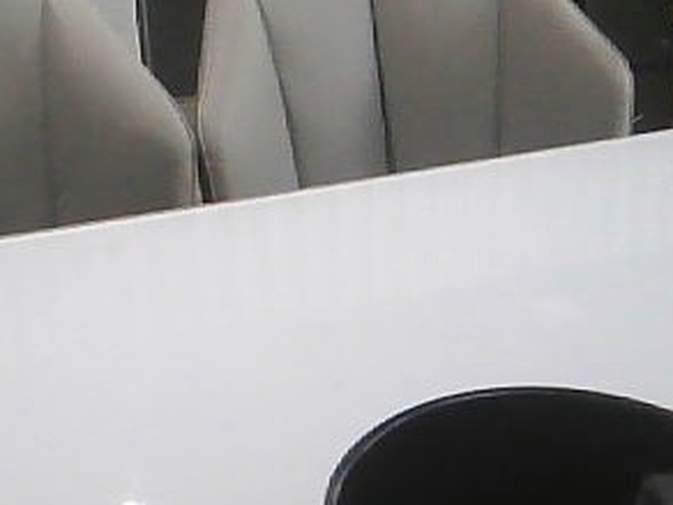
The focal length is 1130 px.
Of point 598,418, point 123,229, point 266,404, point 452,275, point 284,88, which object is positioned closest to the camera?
point 598,418

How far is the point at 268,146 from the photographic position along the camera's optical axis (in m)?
1.12

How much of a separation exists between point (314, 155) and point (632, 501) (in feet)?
2.42

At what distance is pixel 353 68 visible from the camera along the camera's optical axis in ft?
3.89

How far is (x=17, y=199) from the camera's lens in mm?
1066

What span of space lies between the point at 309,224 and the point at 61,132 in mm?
318

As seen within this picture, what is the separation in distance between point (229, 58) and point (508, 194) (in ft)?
1.10

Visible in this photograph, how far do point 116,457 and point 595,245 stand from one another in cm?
39.4

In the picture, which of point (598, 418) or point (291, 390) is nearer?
point (598, 418)

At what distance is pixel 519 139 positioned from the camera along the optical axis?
120.2 centimetres

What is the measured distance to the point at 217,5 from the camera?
112.9 cm

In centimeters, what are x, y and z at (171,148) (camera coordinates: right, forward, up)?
(-15.1, 103.7, 9.5)

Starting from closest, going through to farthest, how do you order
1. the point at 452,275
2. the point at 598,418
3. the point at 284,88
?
the point at 598,418 < the point at 452,275 < the point at 284,88

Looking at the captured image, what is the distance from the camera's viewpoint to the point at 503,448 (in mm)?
488

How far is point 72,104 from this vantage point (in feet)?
3.42

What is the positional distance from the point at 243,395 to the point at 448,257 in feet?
0.73

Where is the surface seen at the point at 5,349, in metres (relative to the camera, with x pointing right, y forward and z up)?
(-0.204, 0.693, -0.060)

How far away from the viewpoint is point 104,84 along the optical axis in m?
1.04

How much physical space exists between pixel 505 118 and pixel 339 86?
17.9 centimetres

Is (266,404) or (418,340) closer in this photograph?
(266,404)

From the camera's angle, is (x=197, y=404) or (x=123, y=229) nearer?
(x=197, y=404)

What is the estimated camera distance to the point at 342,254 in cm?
81.3

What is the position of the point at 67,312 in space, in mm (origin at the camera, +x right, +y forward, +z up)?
(-176, 735, -39)
